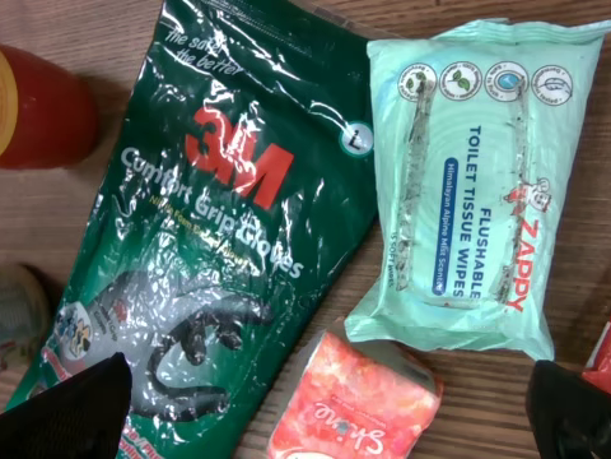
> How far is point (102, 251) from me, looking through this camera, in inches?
8.9 in
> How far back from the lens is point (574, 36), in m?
0.136 m
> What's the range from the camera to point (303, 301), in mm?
192 mm
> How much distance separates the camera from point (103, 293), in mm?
227 mm
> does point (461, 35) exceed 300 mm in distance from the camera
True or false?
false
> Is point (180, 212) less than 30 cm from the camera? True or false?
true
